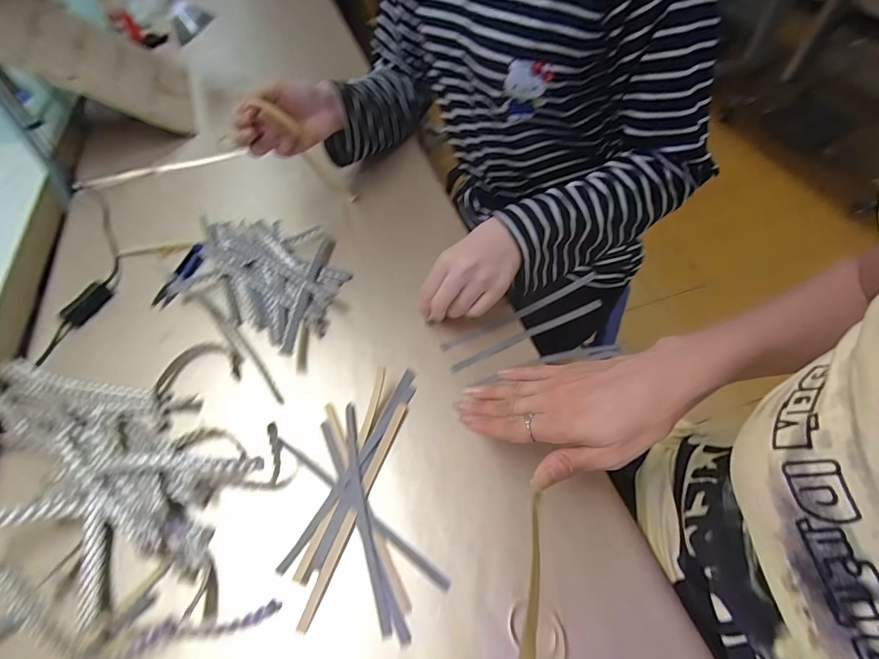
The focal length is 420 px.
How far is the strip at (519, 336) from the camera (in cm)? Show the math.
Opposite edges: (452, 367), (599, 304)
Actual size ≈ 17.3 cm
Size in the image = sqrt((599 - 452)^2 + (367 - 304)^2) = 160 px
Distance = focal length * actual size / size in the image = 420 * 17.3 / 160 = 45.4 cm
